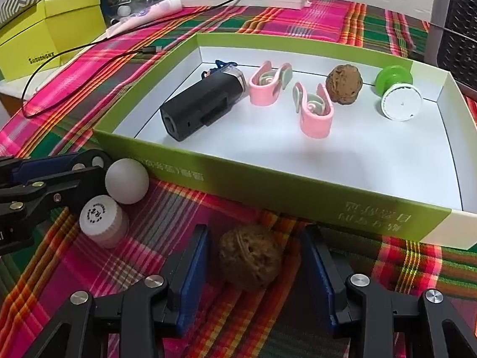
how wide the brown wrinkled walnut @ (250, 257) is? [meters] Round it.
approximately 0.03 meters
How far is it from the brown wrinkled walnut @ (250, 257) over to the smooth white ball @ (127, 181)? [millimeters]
approximately 78 millimeters
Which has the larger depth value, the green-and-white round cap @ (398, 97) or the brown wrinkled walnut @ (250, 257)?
the green-and-white round cap
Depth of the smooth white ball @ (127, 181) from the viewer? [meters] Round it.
approximately 0.13 meters
